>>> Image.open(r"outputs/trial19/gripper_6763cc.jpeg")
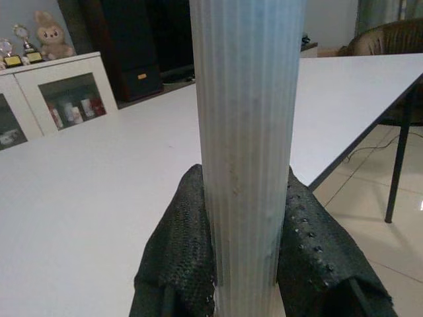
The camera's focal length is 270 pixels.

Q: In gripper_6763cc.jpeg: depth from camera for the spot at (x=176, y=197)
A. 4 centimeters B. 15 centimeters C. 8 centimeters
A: C
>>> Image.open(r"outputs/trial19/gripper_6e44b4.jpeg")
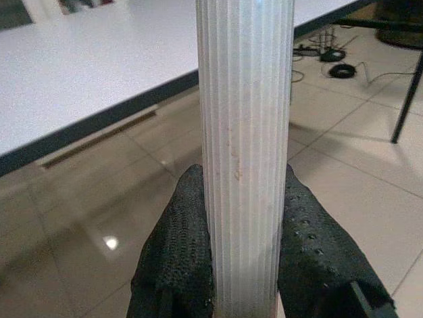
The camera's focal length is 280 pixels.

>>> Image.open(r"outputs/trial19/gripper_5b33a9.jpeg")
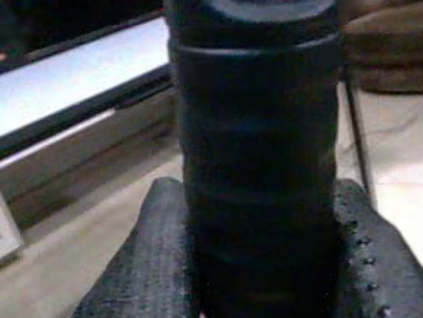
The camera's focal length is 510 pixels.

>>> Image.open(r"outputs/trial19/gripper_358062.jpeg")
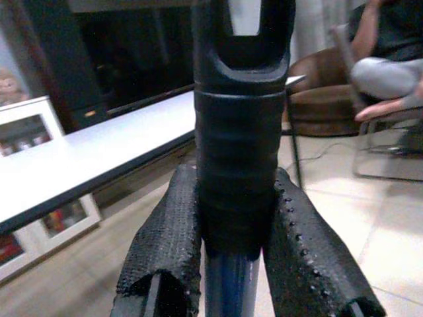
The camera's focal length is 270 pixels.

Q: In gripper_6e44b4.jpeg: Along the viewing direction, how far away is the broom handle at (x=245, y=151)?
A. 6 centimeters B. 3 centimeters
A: A
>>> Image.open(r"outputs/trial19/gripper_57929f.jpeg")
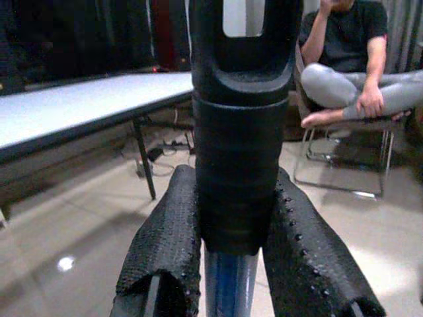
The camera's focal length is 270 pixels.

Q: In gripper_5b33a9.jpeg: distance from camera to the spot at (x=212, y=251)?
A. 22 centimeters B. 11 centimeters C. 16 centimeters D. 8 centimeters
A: D
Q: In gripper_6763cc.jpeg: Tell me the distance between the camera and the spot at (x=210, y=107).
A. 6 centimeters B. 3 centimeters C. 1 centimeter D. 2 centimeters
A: A
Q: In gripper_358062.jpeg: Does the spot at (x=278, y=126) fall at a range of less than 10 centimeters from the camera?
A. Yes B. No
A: A
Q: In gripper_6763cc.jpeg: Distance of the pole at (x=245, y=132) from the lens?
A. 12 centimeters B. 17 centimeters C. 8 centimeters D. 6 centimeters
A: D
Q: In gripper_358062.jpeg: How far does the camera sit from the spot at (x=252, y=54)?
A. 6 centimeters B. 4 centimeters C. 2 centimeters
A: A
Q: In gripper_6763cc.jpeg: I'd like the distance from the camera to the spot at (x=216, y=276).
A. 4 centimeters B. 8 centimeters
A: B
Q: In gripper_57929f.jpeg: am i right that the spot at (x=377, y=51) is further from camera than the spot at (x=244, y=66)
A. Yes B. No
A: A
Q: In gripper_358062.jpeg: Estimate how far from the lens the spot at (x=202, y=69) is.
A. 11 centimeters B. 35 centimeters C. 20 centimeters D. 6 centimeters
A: D
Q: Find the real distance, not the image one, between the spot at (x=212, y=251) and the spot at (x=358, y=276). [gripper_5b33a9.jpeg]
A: 2 centimeters
